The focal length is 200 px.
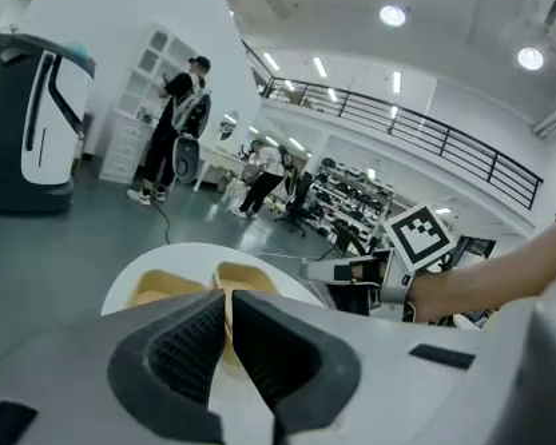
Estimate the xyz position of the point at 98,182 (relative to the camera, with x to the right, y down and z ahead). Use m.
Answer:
(-1.803, -0.359, 1.505)

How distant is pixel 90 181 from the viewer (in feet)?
4.678

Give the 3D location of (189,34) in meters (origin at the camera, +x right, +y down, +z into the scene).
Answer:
(-1.003, -2.400, 1.725)

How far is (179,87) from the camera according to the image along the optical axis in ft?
4.502

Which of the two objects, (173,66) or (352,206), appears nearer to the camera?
(173,66)

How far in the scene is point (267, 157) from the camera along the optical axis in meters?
2.867

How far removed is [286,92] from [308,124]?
5.696 feet

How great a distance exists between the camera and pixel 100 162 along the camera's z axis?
1.564m

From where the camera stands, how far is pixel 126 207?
150.4 centimetres

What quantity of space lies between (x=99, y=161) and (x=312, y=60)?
7829 millimetres

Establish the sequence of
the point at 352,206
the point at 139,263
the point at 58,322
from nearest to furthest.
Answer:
the point at 139,263 < the point at 58,322 < the point at 352,206

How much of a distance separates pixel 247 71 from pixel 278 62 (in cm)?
576.6

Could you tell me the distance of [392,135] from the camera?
425.4 cm

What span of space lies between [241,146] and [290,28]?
488.8 cm

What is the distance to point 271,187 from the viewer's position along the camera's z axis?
10.190ft

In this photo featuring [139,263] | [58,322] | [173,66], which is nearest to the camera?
[139,263]

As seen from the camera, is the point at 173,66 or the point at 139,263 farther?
the point at 173,66

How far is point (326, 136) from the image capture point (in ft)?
15.849

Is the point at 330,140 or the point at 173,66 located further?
the point at 330,140

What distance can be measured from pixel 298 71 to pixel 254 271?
922.5 centimetres

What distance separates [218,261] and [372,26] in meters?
6.842

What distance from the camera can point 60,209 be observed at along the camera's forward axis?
858 millimetres

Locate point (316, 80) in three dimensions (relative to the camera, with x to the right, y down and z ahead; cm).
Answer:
(181.2, -560.4, 713.6)
